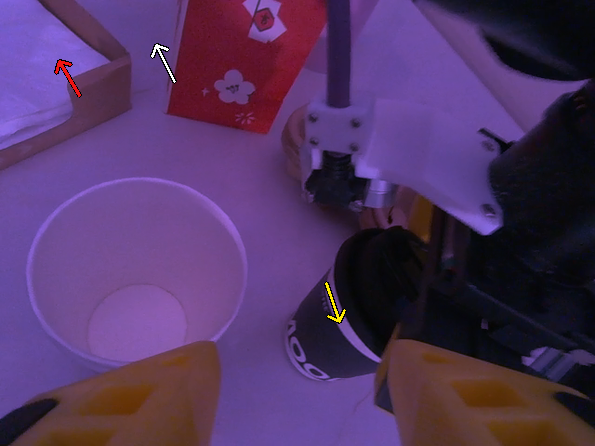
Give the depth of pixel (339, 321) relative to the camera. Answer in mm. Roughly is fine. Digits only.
196
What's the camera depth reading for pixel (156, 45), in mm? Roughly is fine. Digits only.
409
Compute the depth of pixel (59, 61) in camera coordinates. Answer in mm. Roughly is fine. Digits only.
313
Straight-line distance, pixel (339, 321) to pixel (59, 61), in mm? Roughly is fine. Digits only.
321
